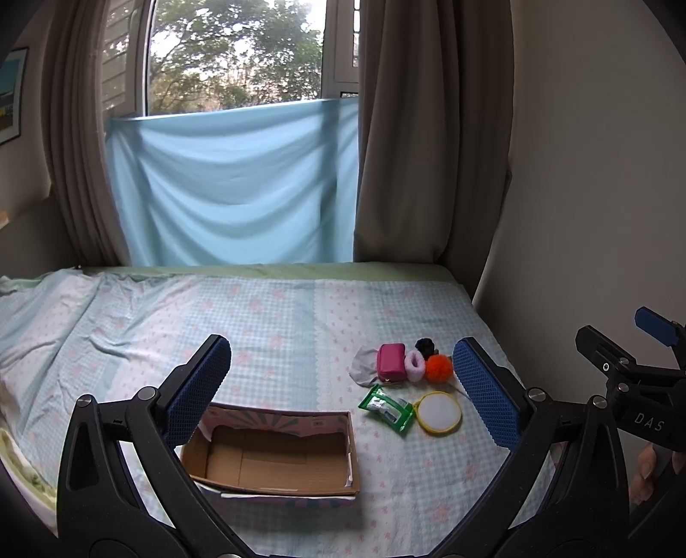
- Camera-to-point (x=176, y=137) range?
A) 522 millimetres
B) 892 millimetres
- B
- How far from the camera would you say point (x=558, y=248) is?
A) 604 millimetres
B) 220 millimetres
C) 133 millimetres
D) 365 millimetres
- A
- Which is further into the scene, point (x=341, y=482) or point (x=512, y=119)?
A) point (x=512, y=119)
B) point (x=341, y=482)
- A
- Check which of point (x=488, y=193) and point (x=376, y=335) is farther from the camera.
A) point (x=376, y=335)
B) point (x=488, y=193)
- B
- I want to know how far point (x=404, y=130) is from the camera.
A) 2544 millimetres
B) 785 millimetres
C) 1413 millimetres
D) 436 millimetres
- B
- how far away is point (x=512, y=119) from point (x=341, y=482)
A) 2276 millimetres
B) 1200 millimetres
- B
